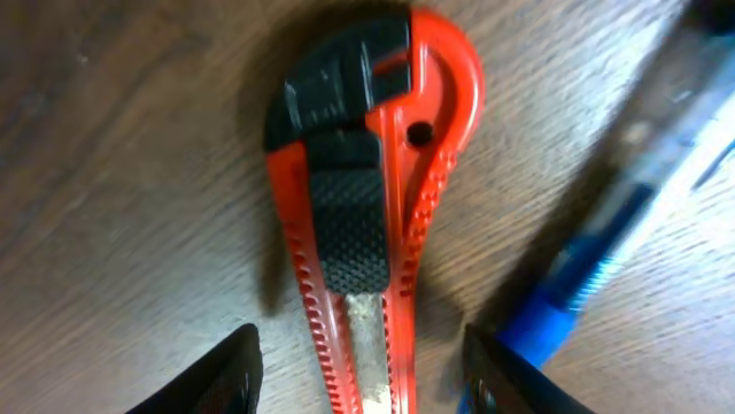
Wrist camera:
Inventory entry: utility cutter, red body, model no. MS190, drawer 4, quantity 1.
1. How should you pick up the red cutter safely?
Grip it by its plastic body and keep clear of the metal blade.
2. Is distance camera to the pen at (597, 265) smaller than 5cm? True or false?
false
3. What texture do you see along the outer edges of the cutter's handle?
Small raised ridges
4. The knife at (368, 197) — depth? Answer in centimeters. Reply in plain English.
Around 6.4cm.
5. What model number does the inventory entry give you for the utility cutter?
The model number given is MS190.
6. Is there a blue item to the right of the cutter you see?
Yes, a clear and blue pen-like item lies to its right.
